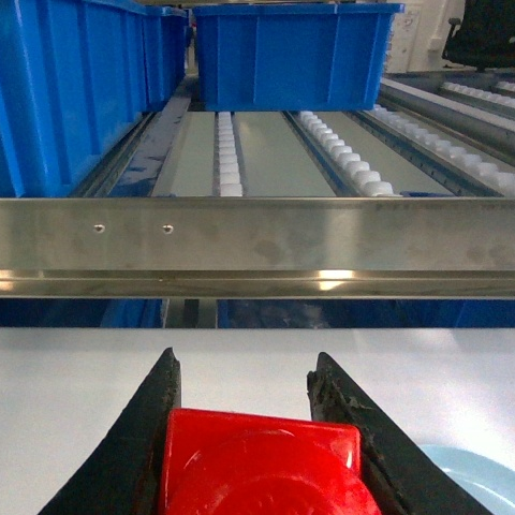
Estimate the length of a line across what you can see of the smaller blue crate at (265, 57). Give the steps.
Physical size ≈ 32.4 cm
Edges: (199, 58), (385, 56)
Size in the image = √((385 − 199)² + (58 − 56)²) = 186 px
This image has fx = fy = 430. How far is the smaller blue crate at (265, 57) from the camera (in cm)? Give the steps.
Depth = focal length × physical size / size in the image = 430 × 32.4 / 186 = 74.9 cm
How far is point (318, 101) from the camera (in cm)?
78.7
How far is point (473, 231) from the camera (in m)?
0.347
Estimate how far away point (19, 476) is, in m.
0.343
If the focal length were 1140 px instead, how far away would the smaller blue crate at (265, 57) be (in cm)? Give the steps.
Depth = focal length × physical size / size in the image = 1140 × 32.4 / 186 = 198.6 cm
